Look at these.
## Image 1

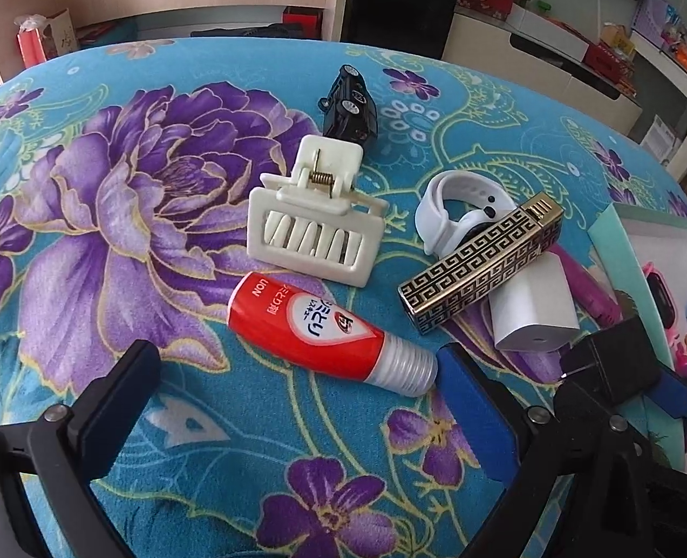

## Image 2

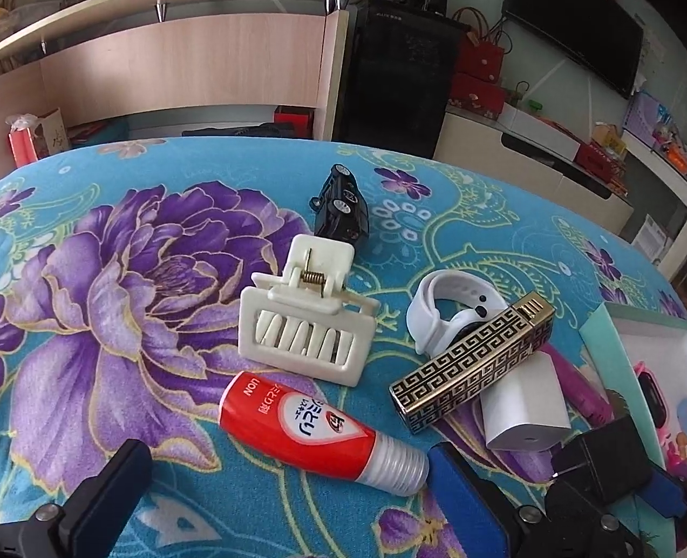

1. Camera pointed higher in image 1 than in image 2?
no
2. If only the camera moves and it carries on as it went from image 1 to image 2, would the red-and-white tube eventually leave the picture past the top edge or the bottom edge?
the bottom edge
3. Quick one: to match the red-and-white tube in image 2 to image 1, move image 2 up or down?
up
